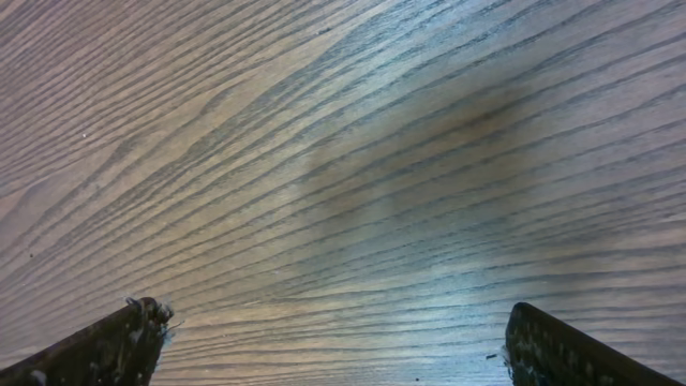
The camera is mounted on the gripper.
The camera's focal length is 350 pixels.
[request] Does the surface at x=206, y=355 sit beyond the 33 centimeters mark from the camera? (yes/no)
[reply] No.
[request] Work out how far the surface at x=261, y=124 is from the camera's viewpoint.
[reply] Roughly 17.9 centimeters.
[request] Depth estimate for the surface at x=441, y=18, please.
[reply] Roughly 14.3 centimeters.
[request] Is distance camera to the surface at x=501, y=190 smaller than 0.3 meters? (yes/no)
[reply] Yes.
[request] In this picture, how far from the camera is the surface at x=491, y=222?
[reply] Roughly 16.0 centimeters.
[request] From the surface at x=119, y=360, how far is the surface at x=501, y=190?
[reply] Roughly 14.9 centimeters.
